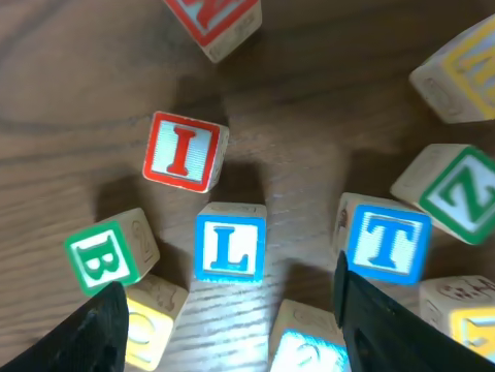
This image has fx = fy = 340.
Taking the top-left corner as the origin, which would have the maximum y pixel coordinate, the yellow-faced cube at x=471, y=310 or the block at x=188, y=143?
the yellow-faced cube

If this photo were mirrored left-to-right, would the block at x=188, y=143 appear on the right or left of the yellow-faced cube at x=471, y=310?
right

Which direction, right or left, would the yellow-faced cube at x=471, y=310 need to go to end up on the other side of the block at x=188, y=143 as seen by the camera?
left

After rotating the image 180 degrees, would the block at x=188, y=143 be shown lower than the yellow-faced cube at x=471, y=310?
yes

